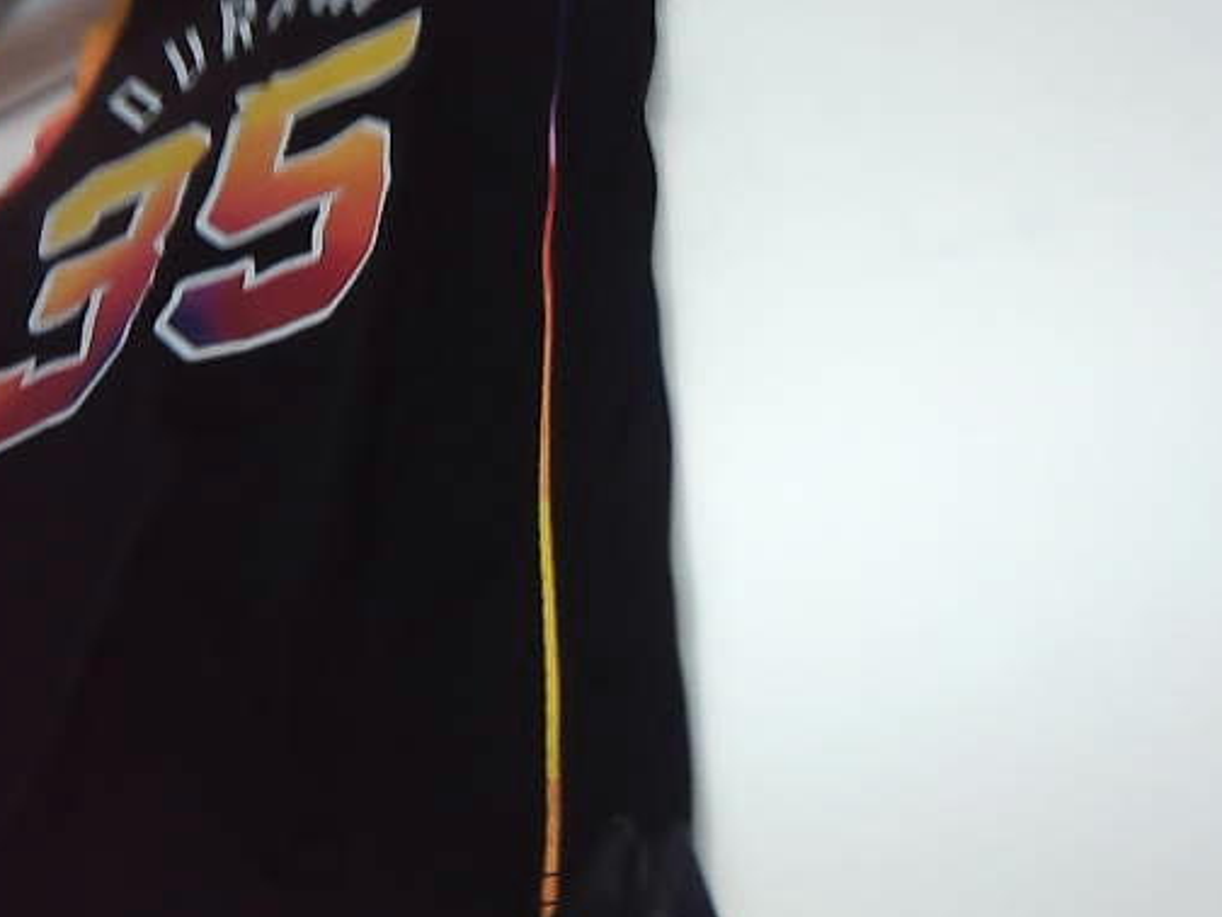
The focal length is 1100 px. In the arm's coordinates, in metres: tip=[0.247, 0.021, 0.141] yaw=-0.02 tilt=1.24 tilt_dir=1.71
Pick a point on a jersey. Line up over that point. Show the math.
Jersey: at (326, 663)
Where the gripper would land: below the image
Error right in the image ≈ -0.169 m
Error up in the image ≈ 0.102 m
Image right, in the arm's axes = (cos(yaw), sin(yaw)) = (cos(-0.02), sin(-0.02)) = (1.000, -0.020)
Image up, in the arm's axes = (-sin(yaw), cos(yaw)) = (0.020, 1.000)
Move = error right × image right + error up × image up = -0.169 × (1.000, -0.020) + 0.102 × (0.020, 1.000) = (-0.167, 0.105) m
Target = tip + move = (0.247, 0.021) + (-0.167, 0.105) = (0.080, 0.126) m
Distance to move = √((-0.167)² + 0.105²) = 0.197 m
Lined up before the move (within 0.02 m)? 0.197 ≥ 0.02, so no
